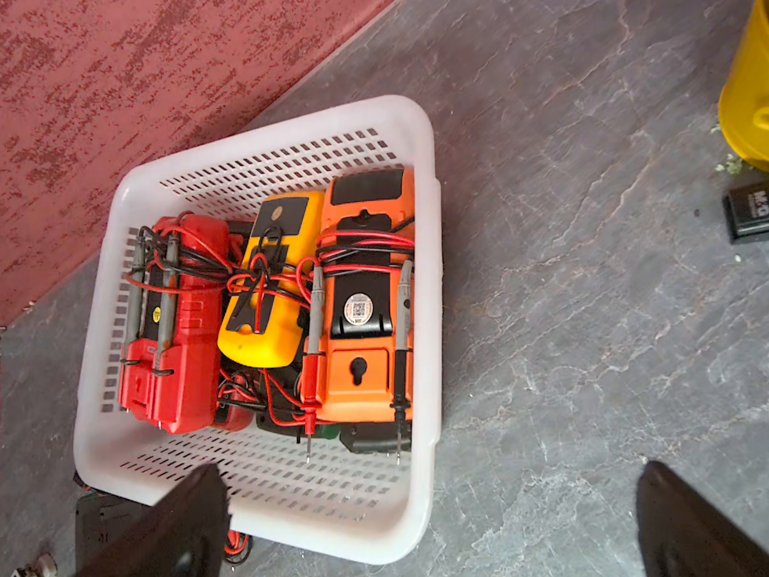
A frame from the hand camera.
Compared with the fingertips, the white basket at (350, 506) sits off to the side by 4.9 centimetres left.
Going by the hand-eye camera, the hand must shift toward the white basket down.
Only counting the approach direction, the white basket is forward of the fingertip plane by 10.9 centimetres.
